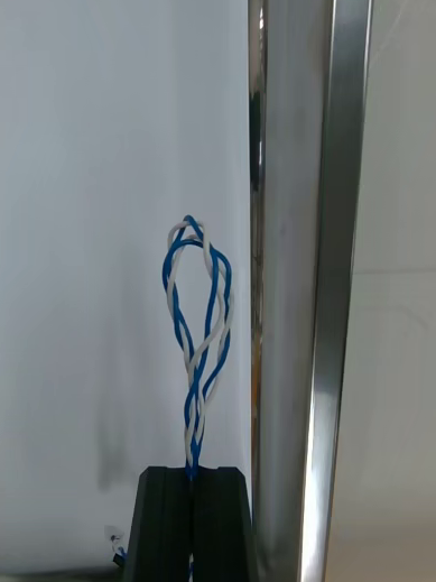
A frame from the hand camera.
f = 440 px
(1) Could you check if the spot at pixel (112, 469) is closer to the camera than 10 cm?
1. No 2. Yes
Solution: 1
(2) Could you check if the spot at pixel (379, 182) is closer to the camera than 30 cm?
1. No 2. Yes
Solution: 2
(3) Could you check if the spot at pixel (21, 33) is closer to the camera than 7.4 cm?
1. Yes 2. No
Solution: 2
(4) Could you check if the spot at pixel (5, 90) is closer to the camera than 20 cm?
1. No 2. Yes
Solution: 2
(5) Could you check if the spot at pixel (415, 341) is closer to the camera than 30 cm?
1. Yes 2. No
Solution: 1
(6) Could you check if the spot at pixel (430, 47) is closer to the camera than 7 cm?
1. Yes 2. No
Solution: 2
